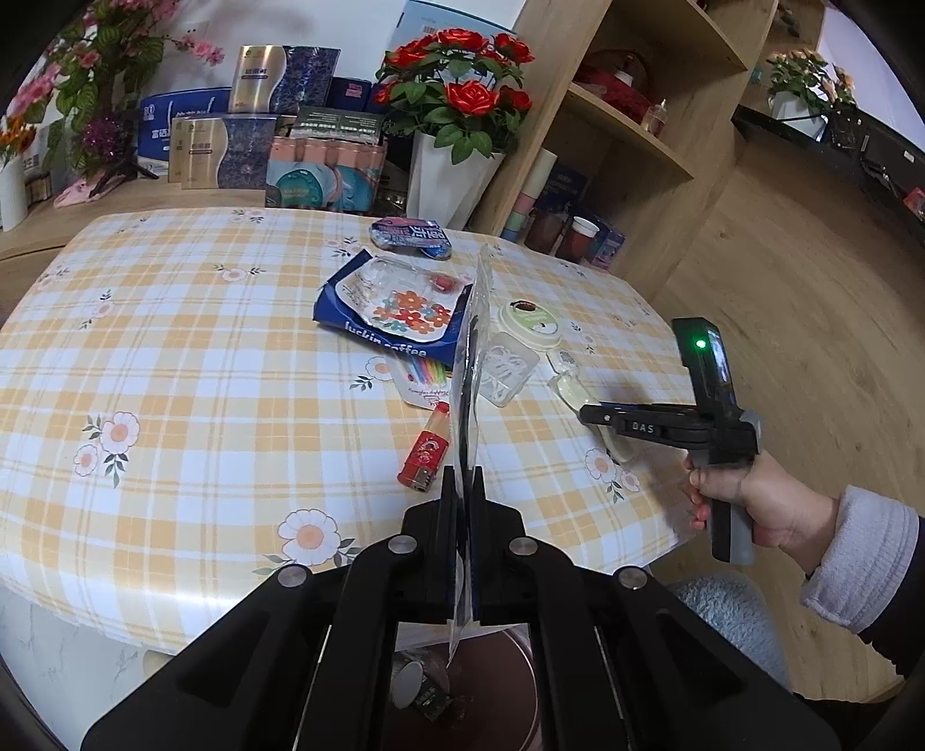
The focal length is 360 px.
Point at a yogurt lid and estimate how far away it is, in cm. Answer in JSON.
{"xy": [528, 322], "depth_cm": 42.7}
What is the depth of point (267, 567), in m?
0.169
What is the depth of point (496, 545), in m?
0.081
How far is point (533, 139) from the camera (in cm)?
50.8
